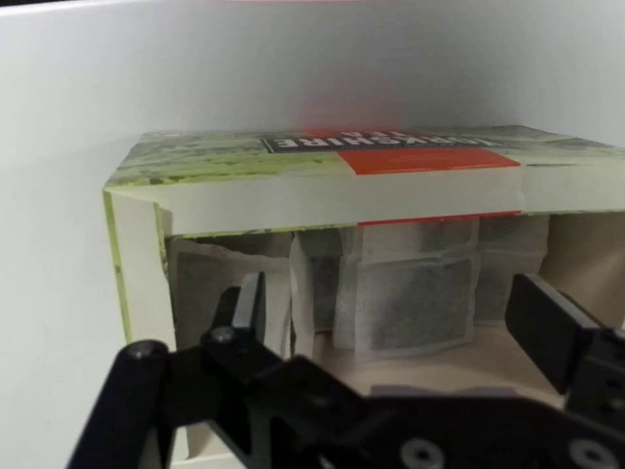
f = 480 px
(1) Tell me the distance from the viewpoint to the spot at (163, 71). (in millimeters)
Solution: about 267 mm
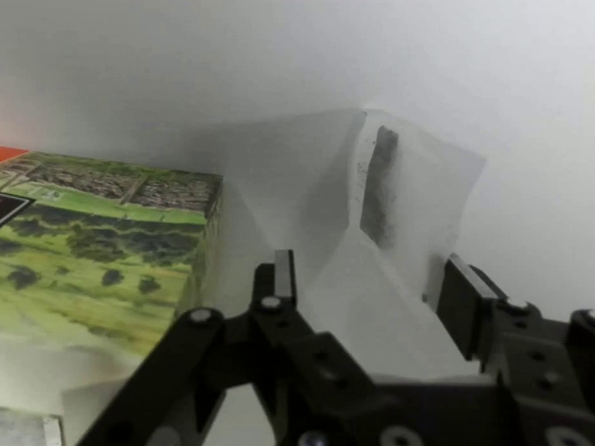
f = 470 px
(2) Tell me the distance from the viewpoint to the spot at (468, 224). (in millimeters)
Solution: about 254 mm
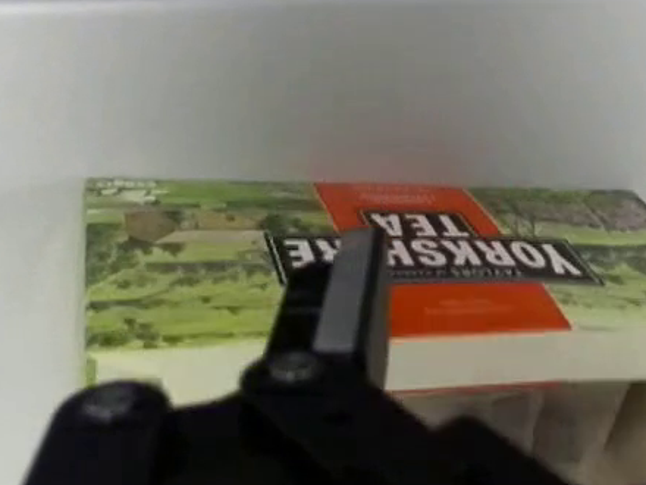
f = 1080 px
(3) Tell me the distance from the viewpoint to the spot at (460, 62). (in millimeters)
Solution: about 440 mm
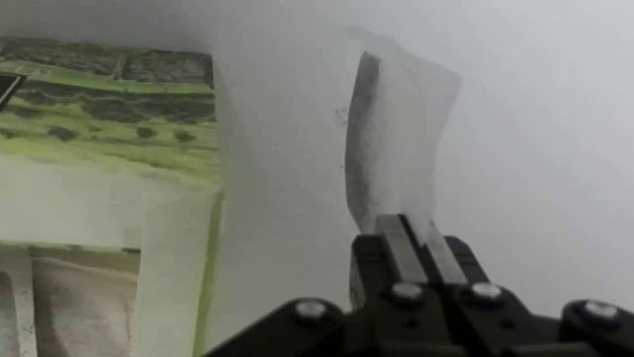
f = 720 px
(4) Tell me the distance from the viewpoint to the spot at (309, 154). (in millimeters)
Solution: about 322 mm
